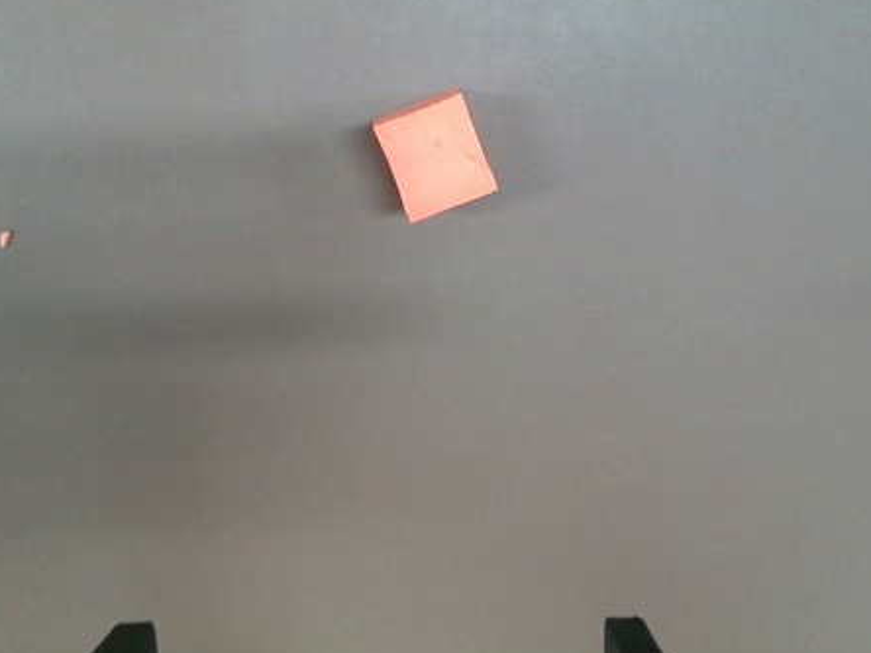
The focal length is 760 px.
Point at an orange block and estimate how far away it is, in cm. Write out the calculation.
Pixel: (436, 157)
Edges: (414, 104), (454, 206)
Apparent span = √((454 - 414)² + (206 - 104)²) = 110 px
True span ≈ 6.6 cm
Distance = focal length × true span / apparent span = 760 × 6.6 / 110 = 45.6 cm
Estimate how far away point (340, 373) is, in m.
0.57
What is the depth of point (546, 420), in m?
0.59
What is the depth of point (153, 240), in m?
0.54
